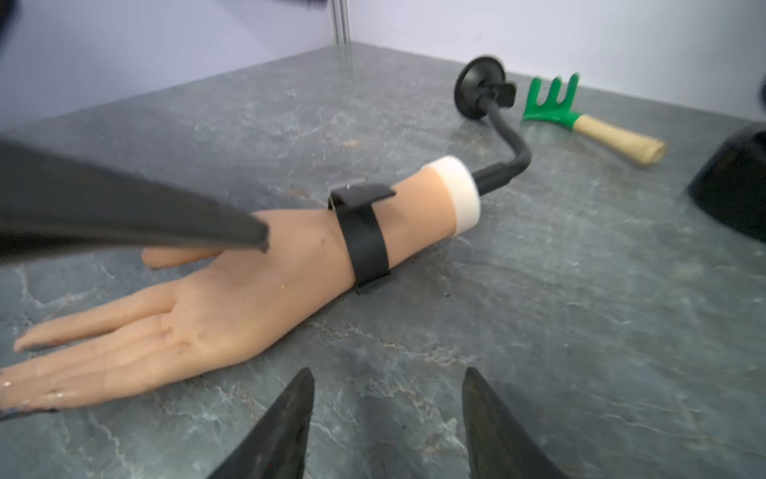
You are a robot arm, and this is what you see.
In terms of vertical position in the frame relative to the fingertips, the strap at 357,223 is further up.
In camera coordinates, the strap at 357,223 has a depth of 14.8 cm.
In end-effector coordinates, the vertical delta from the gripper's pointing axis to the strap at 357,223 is 2.6 cm up.
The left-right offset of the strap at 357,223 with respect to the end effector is 1.6 cm to the left.
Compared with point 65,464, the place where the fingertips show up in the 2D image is higher.
